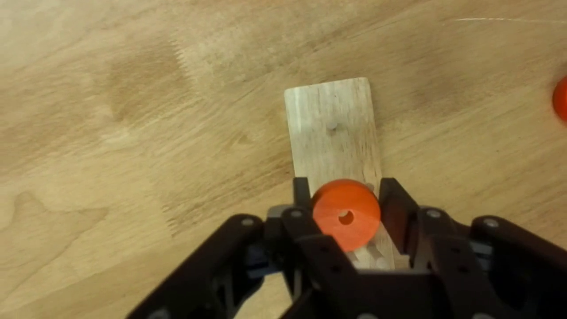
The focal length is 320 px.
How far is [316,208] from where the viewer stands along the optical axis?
0.160 m

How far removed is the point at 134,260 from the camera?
0.220m

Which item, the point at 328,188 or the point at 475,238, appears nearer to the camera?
the point at 475,238

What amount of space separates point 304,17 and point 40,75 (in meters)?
0.183

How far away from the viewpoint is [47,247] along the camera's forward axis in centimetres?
22.2

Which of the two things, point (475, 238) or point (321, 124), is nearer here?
point (475, 238)

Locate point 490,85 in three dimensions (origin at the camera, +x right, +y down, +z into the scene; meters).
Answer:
(0.134, -0.049, 0.213)

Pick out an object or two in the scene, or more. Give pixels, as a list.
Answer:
- orange ring (348,221)

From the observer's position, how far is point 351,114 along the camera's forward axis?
0.678 ft

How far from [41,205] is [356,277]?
23.1 centimetres

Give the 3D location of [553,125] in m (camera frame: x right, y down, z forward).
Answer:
(0.174, -0.023, 0.211)

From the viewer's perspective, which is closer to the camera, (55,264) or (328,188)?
(328,188)

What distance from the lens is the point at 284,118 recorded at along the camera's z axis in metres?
0.217

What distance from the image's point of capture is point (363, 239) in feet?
0.530

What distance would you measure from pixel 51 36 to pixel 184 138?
0.115 meters

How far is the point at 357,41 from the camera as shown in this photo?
0.706 ft

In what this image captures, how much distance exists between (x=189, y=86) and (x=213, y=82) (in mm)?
17

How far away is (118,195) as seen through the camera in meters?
0.221
